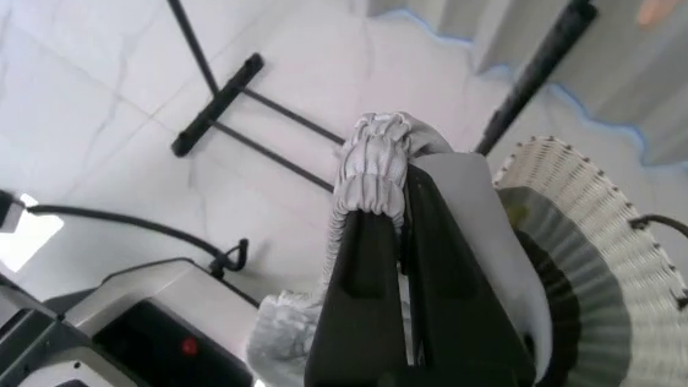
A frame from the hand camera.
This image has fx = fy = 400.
Operator: What depth does the camera see pixel x=610, y=10 at?
A. 18 inches
B. 37 inches
C. 80 inches
Robot: B
Operator: How far from the camera would you say pixel x=312, y=17 is?
A. 55 inches
B. 27 inches
Robot: A
Operator: For this photo, is pixel x=230, y=327 or pixel x=339, y=25 closer to the camera?
A. pixel x=230, y=327
B. pixel x=339, y=25
Robot: A
Operator: Estimate how far pixel x=54, y=63 lies from pixel x=190, y=158 in the physical scene.
A. 109 inches
B. 11 inches
C. 51 inches
D. 23 inches
Robot: D
Operator: Distance between pixel x=339, y=25 and pixel x=610, y=10 please
A. 32 inches
B. 3 inches
C. 7 inches
D. 15 inches
Robot: A
Operator: In this picture, how far from the camera is pixel x=190, y=158?
A. 46 inches
B. 24 inches
C. 12 inches
Robot: A
